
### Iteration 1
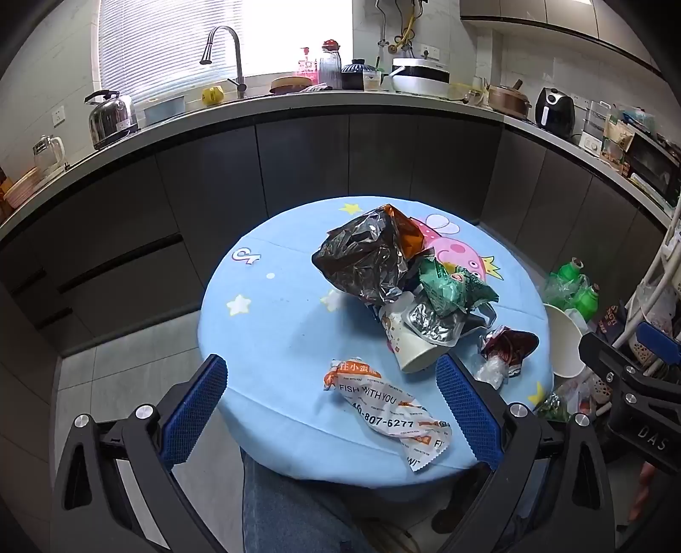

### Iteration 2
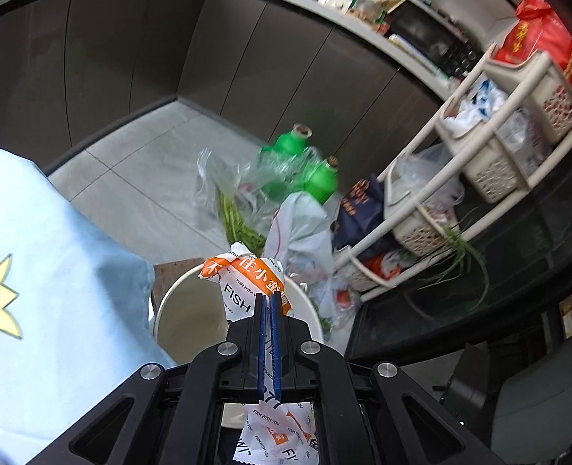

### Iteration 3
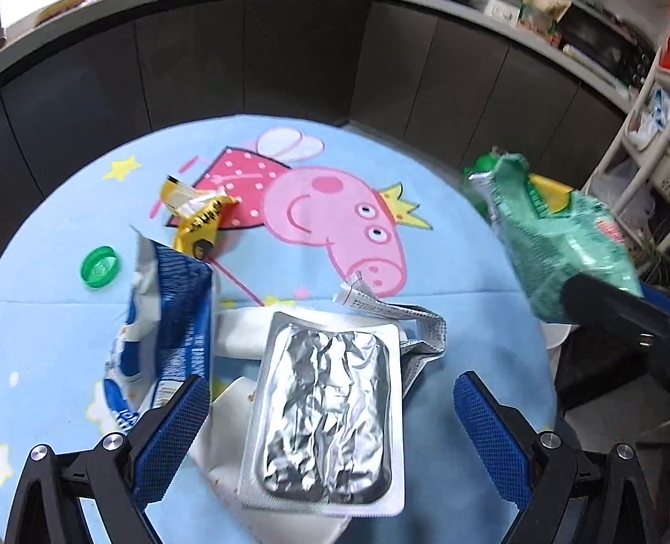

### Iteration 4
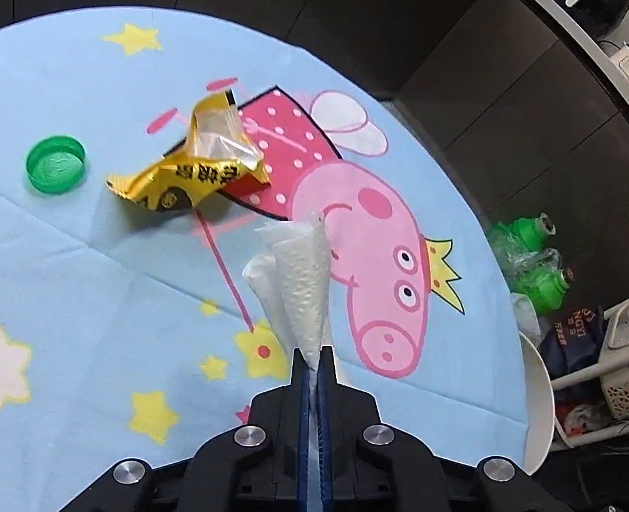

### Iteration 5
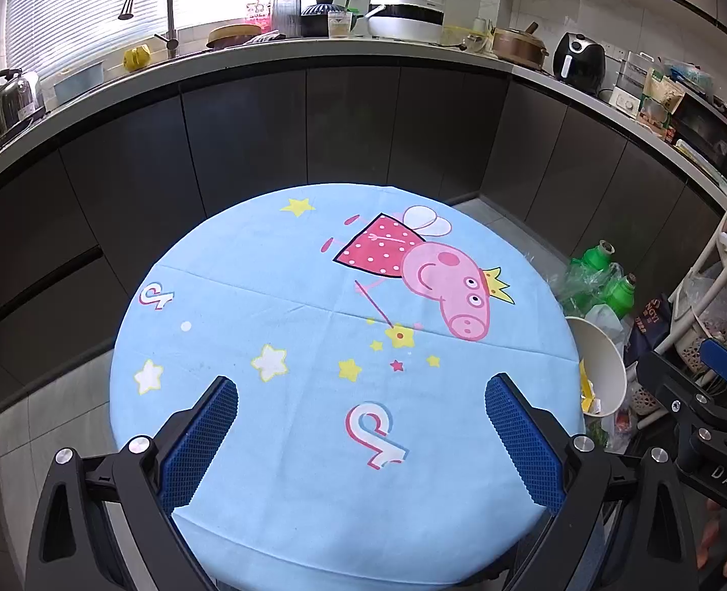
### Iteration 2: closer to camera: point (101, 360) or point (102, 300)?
I'd say point (101, 360).

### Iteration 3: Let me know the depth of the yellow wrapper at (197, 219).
Roughly 19.6 cm.

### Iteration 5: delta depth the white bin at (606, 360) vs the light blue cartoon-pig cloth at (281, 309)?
by 11.3 cm

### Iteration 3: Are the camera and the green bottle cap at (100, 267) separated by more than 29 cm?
nope

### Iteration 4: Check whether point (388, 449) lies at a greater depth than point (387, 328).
nope

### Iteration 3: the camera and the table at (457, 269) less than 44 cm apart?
yep

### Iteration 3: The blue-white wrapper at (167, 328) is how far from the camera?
Close to 13.7 cm.

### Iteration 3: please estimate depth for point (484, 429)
About 8.0 cm from the camera.

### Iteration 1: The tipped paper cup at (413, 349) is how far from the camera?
Roughly 25.4 cm.

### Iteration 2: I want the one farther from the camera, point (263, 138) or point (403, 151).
My answer is point (263, 138).

